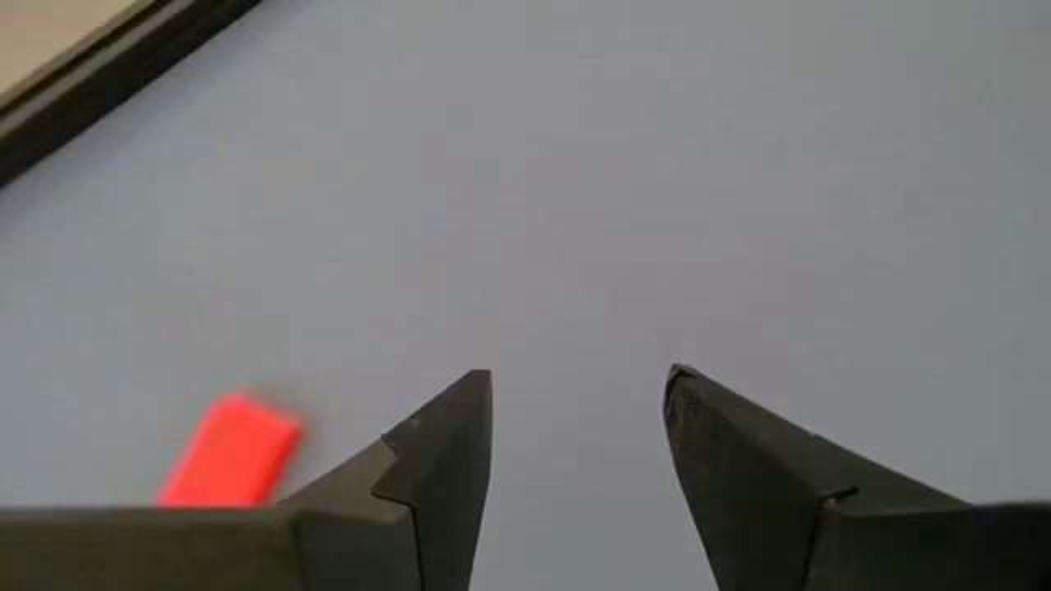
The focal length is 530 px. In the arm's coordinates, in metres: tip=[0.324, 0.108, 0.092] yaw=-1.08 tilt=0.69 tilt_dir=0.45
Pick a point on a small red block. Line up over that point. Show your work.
Small red block: pixel (247, 437)
Where the gripper would land: (549, 437)
Gap right in the image ≈ -0.107 m
Gap up in the image ≈ -0.002 m
Image right, in the arm's axes = (cos(yaw), sin(yaw)) = (cos(-1.08), sin(-1.08)) = (0.471, -0.882)
Image up, in the arm's axes = (-sin(yaw), cos(yaw)) = (0.882, 0.471)
Move = gap right × image right + gap up × image up = -0.107 × (0.471, -0.882) + (-0.002) × (0.882, 0.471) = (-0.052, 0.093) m
Target = tip + move = (0.324, 0.108) + (-0.052, 0.093) = (0.272, 0.201) m
Distance to move = √((-0.052)² + 0.093²) = 0.107 m
Lined up before the move (within 0.02 m)? 0.107 ≥ 0.02, so no
